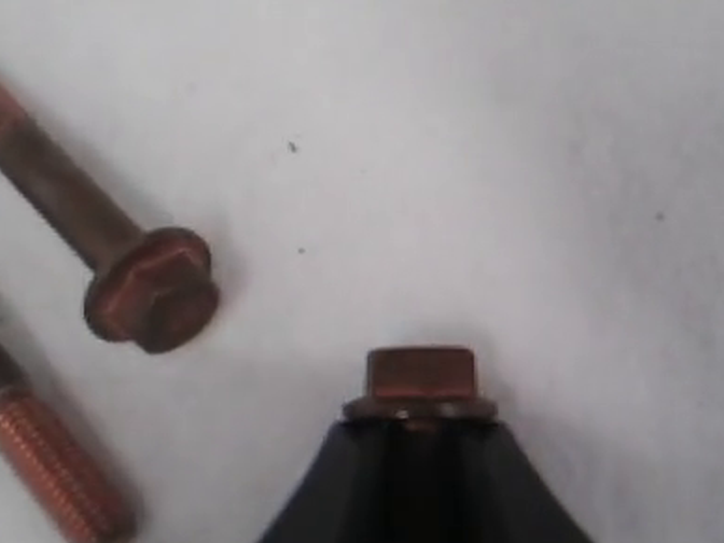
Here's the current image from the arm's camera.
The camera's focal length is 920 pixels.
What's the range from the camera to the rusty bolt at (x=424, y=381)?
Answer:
4.4 inches.
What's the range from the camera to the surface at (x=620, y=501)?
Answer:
4.5 inches.
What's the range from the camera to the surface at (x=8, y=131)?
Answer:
5.7 inches.
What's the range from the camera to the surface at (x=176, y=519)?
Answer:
5.3 inches.
